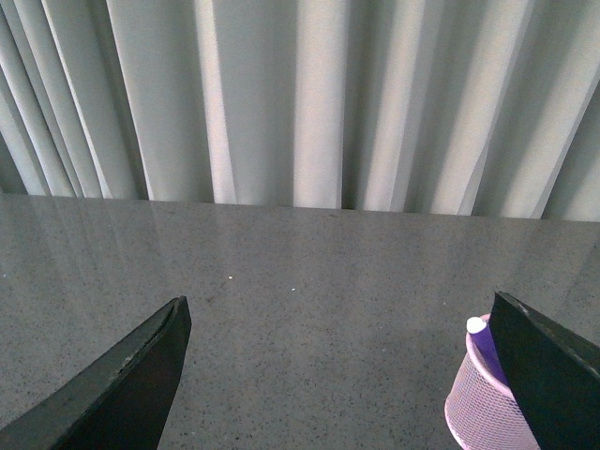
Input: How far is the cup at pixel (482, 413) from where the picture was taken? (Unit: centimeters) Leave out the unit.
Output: 28.4
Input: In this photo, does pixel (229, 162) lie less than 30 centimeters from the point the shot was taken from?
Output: nope
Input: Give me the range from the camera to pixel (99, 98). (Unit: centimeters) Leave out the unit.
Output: 60.5
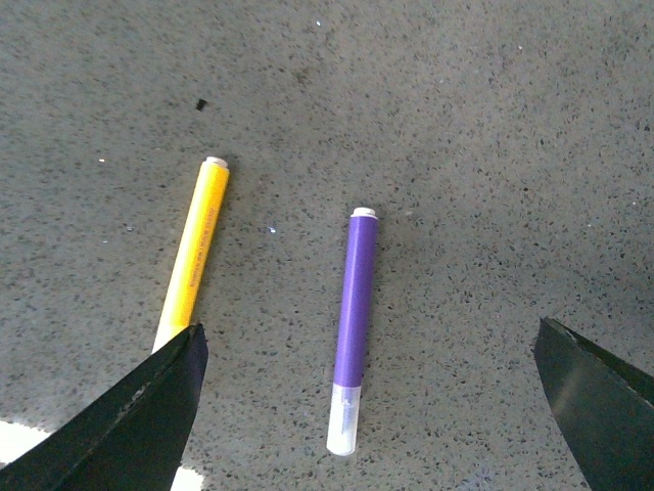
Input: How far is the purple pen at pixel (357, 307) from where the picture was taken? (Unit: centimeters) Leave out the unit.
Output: 22.3
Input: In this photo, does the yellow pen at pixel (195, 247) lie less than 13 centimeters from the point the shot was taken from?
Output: nope
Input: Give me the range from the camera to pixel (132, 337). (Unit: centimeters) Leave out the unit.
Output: 23.3
